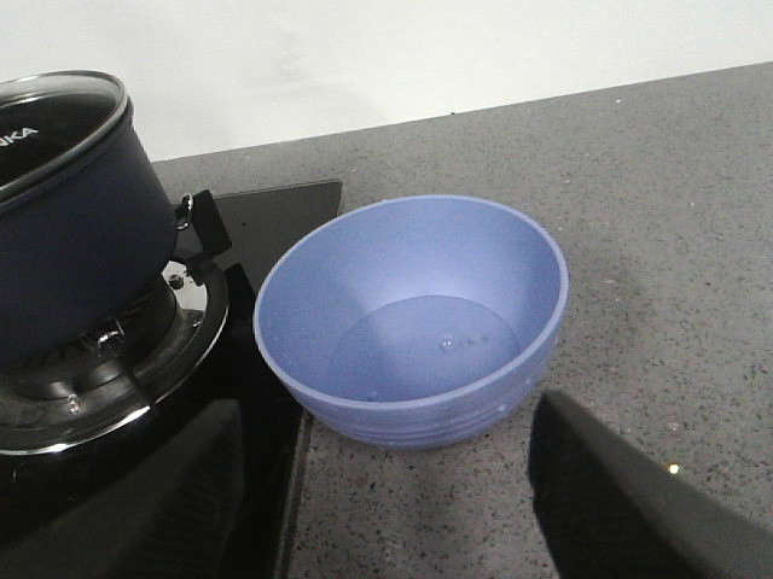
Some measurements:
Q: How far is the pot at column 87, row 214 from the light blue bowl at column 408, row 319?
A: ~17.7 cm
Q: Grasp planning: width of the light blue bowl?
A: ~13.8 cm
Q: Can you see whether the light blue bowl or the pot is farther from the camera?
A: the light blue bowl
